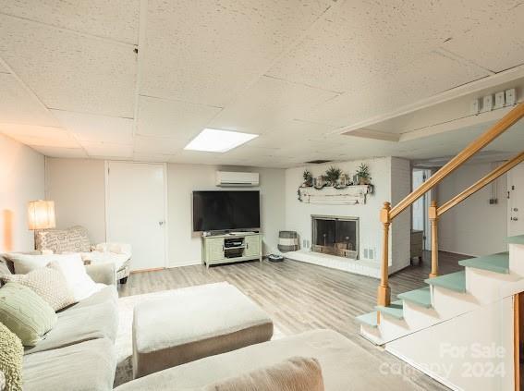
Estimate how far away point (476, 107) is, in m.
2.215
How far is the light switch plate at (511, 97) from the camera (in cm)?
193.7
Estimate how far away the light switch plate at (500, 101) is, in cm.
201.6
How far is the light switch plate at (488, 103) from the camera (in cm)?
211.9
